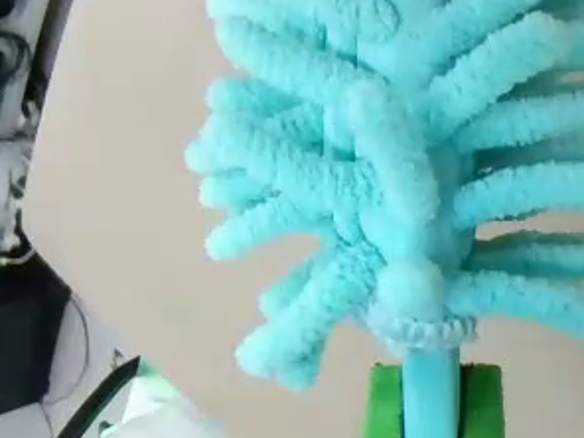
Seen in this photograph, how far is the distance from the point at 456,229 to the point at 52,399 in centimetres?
234.3

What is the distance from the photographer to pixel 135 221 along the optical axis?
1.733 feet

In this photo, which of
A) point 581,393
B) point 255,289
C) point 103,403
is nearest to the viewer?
point 581,393

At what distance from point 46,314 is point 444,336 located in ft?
6.859

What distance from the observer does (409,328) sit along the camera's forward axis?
10.7 centimetres

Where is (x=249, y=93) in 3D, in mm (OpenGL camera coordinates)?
(-7, 21, -117)

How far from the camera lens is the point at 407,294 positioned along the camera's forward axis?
10.3 centimetres

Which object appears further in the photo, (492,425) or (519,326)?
(519,326)

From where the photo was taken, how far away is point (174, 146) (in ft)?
1.619

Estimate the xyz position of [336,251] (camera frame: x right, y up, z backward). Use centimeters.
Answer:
(0.7, -0.5, -11.1)

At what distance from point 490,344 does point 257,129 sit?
289 millimetres

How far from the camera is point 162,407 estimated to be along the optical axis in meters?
0.686

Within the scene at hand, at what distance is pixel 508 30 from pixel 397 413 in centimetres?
6.8

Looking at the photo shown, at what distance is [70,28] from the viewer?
1.831ft

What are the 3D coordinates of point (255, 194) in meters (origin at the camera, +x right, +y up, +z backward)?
(-0.006, 0.004, -0.120)

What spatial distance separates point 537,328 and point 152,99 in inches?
12.15

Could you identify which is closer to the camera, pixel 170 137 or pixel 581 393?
pixel 581 393

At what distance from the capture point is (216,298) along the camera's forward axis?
1.594 feet

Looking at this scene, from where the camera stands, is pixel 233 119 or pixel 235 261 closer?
pixel 233 119

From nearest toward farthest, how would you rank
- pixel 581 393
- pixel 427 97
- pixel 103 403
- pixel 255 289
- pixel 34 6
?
1. pixel 427 97
2. pixel 581 393
3. pixel 255 289
4. pixel 103 403
5. pixel 34 6

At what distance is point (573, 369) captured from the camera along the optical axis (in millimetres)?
340

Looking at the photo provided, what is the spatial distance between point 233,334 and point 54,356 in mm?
1854

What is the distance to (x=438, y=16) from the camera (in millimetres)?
96
